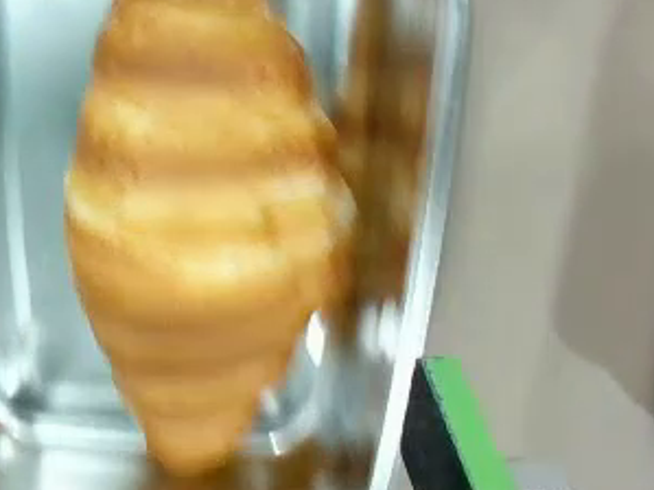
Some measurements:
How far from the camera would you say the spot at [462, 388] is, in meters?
0.13 m
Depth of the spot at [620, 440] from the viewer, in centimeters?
27 cm
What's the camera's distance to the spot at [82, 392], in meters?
0.23 m
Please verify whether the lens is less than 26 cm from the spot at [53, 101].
Yes
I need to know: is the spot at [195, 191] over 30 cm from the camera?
No
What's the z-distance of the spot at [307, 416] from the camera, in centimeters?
23 cm
